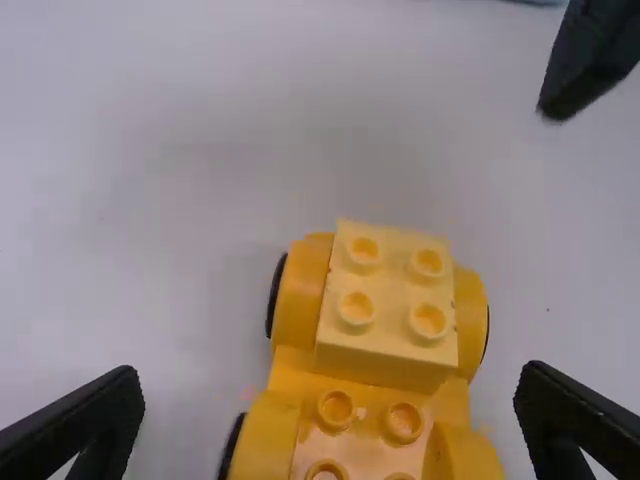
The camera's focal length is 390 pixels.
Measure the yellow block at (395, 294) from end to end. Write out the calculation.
True size ≈ 4.0 cm
Opposite edges: (381, 385), (406, 231)
Size in the image = √((406 − 381)² + (385 − 231)²) = 156 px
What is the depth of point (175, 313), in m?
0.126
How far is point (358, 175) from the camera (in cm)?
17.6
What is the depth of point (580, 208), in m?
0.178
